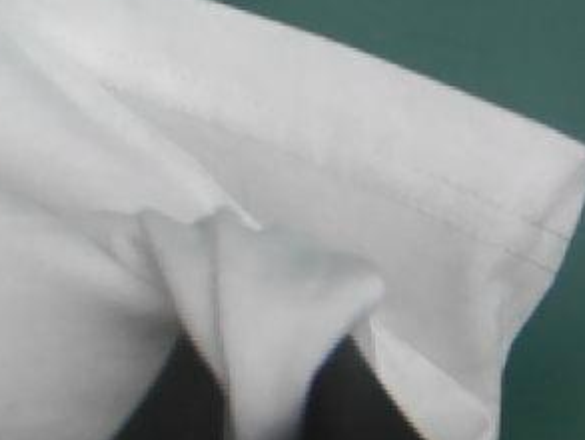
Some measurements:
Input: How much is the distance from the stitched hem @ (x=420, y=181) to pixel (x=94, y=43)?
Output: ~6 cm
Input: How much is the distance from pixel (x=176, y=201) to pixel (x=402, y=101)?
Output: ~5 cm
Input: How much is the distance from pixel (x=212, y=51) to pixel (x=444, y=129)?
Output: ~4 cm
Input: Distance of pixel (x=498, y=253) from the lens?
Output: About 18 cm from the camera.
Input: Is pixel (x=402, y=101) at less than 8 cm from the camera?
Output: No
